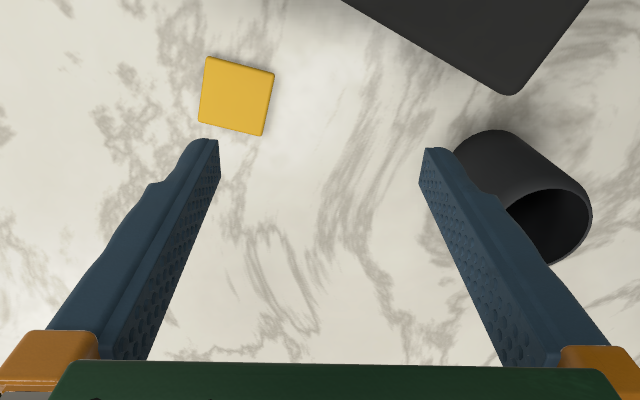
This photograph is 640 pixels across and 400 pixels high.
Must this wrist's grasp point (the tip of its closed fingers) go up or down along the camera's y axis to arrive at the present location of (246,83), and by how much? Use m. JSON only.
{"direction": "up", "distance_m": 0.086}

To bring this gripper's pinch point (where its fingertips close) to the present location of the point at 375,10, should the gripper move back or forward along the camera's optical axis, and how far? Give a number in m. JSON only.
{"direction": "forward", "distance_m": 0.083}

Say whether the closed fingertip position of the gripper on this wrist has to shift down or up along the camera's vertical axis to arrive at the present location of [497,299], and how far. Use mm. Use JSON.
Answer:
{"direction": "down", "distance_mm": 39}

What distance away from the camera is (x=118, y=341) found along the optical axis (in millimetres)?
78

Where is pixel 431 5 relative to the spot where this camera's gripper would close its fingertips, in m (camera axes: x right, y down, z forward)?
(0.066, -0.102, 0.082)

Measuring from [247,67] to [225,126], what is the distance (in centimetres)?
5.8

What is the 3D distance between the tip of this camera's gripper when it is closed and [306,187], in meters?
0.255

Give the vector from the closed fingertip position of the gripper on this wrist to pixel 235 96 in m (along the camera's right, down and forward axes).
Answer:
(-0.075, -0.076, 0.198)

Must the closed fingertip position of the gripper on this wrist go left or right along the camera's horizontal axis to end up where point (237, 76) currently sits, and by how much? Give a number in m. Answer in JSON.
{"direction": "left", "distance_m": 0.072}

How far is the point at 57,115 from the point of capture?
0.377 meters

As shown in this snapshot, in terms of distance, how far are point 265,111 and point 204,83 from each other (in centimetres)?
5.7

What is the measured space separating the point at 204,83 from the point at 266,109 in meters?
0.057

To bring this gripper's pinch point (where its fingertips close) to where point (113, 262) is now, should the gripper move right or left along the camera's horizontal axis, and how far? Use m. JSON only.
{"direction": "left", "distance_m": 0.048}

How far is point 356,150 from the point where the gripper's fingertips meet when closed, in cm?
24.1

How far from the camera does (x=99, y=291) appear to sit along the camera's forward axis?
8.6 cm

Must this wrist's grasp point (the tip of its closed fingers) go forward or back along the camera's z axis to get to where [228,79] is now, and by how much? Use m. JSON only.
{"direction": "forward", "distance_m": 0.190}

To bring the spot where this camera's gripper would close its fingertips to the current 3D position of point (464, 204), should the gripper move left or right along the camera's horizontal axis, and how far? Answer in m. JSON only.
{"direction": "right", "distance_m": 0.044}

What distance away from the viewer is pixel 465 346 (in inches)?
21.64

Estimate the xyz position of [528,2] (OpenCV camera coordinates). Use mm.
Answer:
(126, -119, 250)

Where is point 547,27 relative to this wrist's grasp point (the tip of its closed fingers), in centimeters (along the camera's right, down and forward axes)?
(14.1, -9.2, 9.0)
